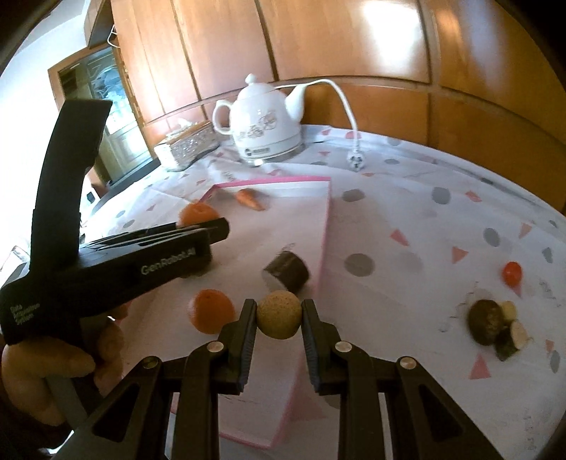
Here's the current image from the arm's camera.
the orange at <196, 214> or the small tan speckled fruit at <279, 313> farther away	orange
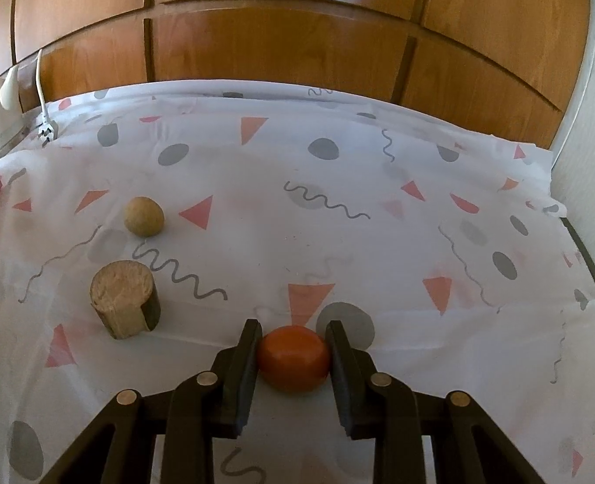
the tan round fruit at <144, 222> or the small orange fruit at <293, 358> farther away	tan round fruit
